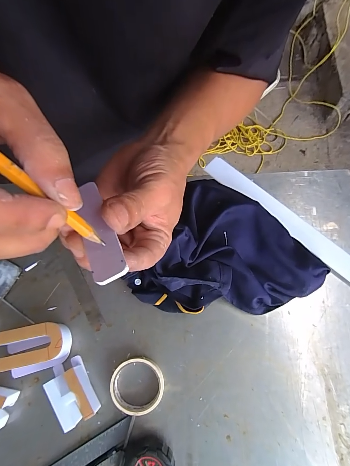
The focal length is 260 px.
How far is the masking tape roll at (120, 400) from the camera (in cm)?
45.0
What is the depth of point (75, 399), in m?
0.413
